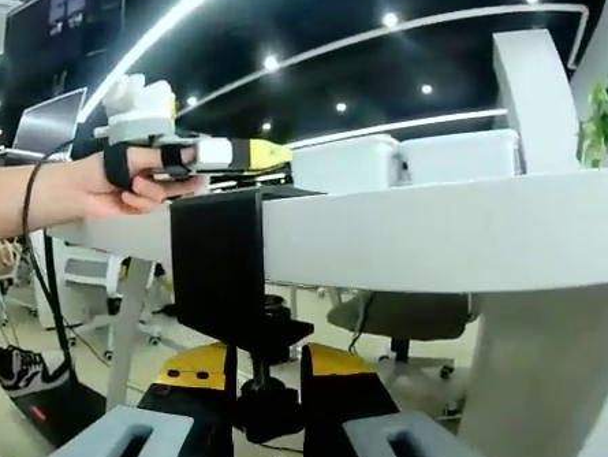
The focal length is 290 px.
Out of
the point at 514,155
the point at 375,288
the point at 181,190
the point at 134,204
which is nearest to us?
the point at 375,288

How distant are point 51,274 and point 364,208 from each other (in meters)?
1.03

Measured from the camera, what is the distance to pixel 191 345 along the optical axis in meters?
1.48

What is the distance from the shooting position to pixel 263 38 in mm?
2890

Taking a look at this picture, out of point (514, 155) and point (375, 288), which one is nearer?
point (375, 288)

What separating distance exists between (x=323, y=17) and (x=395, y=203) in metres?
3.36

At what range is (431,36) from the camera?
274.1 cm

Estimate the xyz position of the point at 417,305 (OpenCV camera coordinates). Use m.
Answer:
(0.405, 0.277, 0.947)

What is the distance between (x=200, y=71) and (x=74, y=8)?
3392mm

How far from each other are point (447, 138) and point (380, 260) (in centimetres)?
88.0

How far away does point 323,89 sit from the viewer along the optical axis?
13.660ft

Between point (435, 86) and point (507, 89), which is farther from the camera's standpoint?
point (435, 86)

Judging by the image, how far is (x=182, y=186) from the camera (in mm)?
280

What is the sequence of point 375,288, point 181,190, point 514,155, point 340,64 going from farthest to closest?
point 340,64, point 514,155, point 181,190, point 375,288

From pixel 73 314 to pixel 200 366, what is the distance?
6.264 ft

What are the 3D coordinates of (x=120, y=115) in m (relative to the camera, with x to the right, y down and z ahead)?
(-0.172, -0.105, 0.217)

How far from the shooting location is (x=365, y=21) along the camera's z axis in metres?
2.56

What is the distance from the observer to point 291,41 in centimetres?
296.9

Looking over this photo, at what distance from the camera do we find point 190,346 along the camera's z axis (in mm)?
1455

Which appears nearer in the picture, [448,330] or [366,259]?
[366,259]

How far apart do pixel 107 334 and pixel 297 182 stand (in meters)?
1.51

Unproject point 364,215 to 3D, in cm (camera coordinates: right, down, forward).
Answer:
(1.4, -0.3, 6.8)

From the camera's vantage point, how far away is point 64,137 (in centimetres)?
57.9
